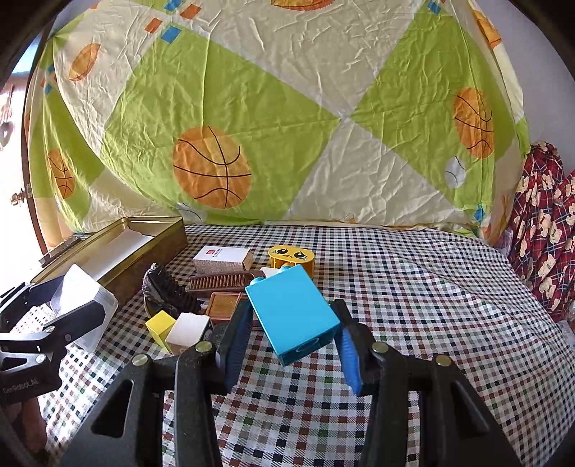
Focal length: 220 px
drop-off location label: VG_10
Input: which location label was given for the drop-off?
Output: The drop-off label is VG_10.
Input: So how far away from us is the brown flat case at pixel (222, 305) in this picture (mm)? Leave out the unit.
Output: 220
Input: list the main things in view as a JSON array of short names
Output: ["blue block", "black gripper fingers", "open gold box", "yellow block with a face", "yellow block", "white and brown blocks", "dark ridged object", "checked tablecloth", "green and white cloth with basketballs", "dark red patterned fabric"]
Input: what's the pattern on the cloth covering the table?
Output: small dark and white checks
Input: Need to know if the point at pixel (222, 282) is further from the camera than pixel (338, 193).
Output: no
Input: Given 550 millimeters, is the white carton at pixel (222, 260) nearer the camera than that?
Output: yes
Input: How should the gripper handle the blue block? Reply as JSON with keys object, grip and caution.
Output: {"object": "blue block", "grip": "close the jaws evenly on two opposite sides", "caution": "keep a steady hold so it doesn't slip or knock the items behind it"}
